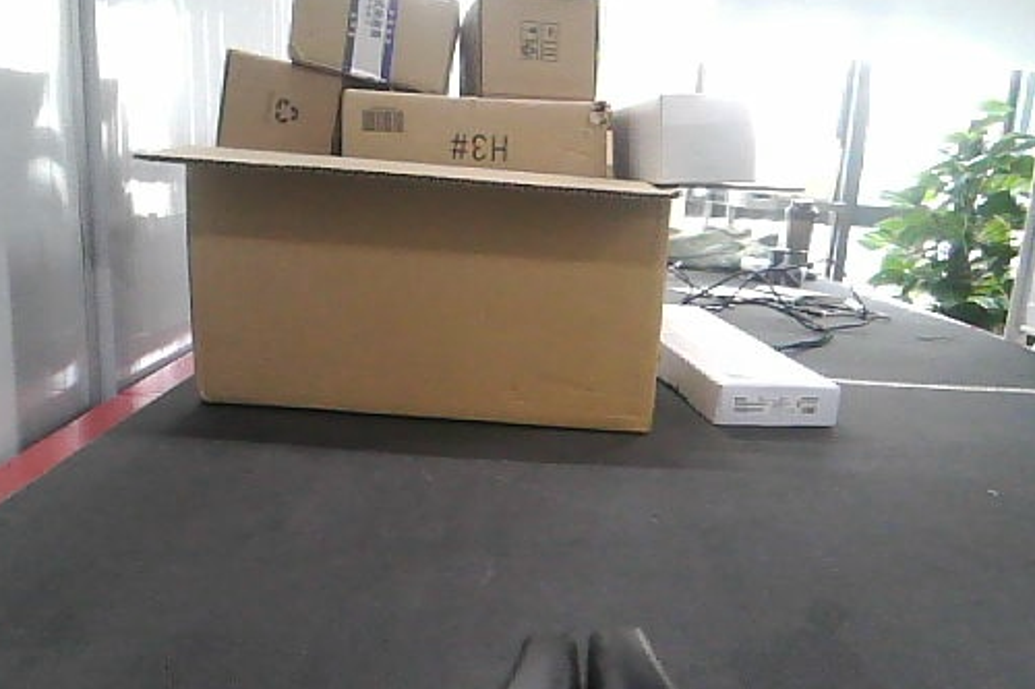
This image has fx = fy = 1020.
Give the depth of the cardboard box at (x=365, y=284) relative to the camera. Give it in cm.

95.2 centimetres

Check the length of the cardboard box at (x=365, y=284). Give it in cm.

43.5 centimetres

